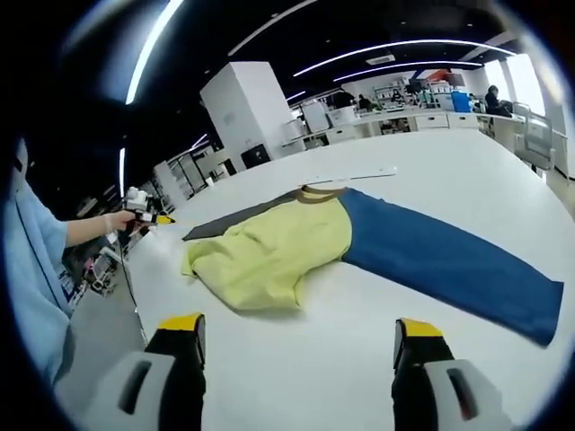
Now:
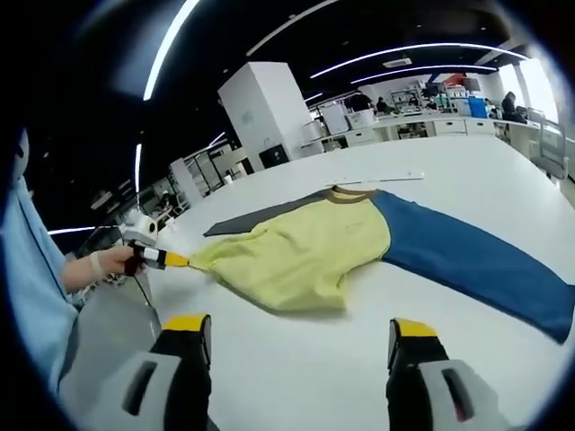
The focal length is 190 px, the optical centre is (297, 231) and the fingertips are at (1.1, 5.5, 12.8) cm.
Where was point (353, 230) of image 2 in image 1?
[317, 230]
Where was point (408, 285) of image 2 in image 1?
[365, 286]
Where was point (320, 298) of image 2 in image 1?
[271, 298]
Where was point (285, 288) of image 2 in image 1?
[248, 288]
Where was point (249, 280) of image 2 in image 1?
[218, 280]
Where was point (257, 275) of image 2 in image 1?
[226, 275]
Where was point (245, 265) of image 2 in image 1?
[217, 266]
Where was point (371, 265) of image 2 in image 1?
[330, 265]
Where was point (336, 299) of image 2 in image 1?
[287, 300]
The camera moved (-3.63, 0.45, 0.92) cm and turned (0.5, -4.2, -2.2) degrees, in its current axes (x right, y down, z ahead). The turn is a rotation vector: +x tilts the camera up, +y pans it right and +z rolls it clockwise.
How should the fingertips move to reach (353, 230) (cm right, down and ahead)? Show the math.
Match in image 1: (317, 230)
Lens distortion: too large to triangulate
Depth ≈ 30.0 cm
Right of the camera ≈ 9.2 cm
Down from the camera ≈ -0.1 cm
Offset = (right, down, depth) - fingertips = (9.2, -0.1, 30.0) - (1.1, 5.5, 12.8) = (8.1, -5.6, 17.2) cm
If I closed now, would that point be between the fingertips? no
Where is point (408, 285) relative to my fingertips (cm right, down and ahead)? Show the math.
Match in image 1: (365, 286)
Lens distortion: too large to triangulate
Depth ≈ 18.0 cm
Right of the camera ≈ 12.4 cm
Down from the camera ≈ 6.2 cm
Offset = (right, down, depth) - fingertips = (12.4, 6.2, 18.0) - (1.1, 5.5, 12.8) = (11.3, 0.7, 5.2) cm
If I closed now, would that point be between the fingertips? no
